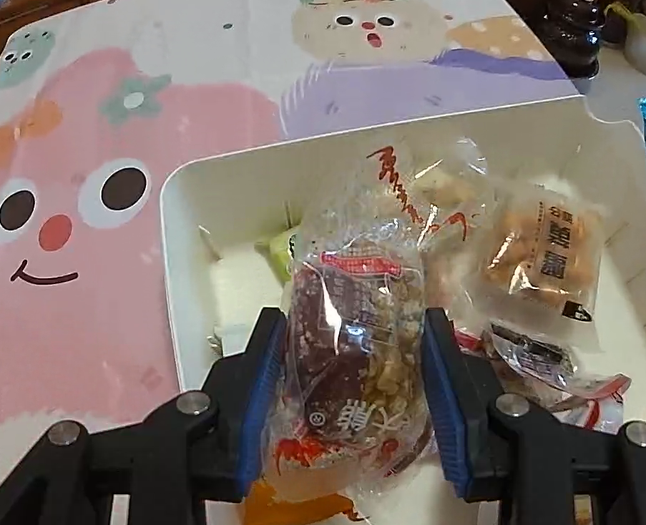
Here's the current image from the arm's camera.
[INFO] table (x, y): [177, 63]
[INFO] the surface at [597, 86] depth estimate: 131cm
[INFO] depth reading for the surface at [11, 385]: 26cm
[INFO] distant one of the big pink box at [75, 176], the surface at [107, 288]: not in this picture
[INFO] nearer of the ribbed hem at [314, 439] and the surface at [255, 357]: not in the image
